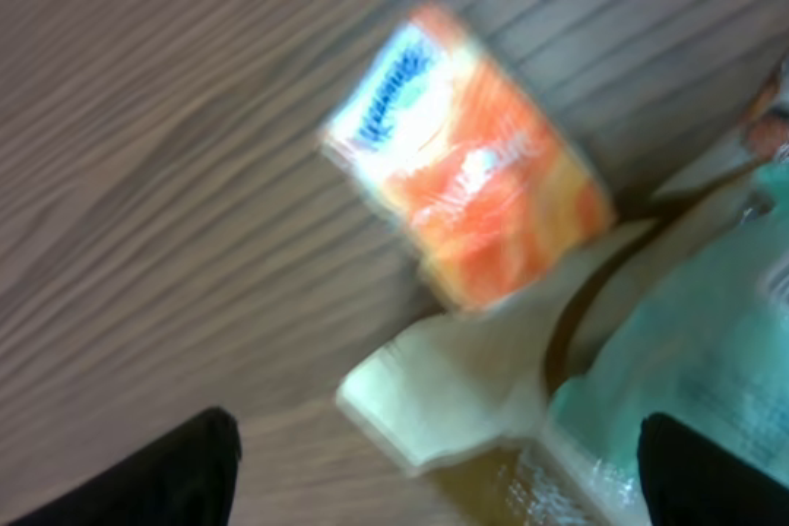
Input: An arm moving in from the image's right side grabs the first object it reaches horizontally. Which is it, the orange-and-white tissue pack near <441, 138> or the teal packet near <763, 349>?
Output: the teal packet
Input: If objects were handed over in order from the top of the image to the bottom, which of the orange-and-white tissue pack near <441, 138> or the teal packet near <763, 349> would be handed over last?
Output: the teal packet
Input: With x set to the teal packet near <763, 349>'s center column, would img[:, x:] contain the orange-and-white tissue pack near <441, 138>'s center?
Output: no
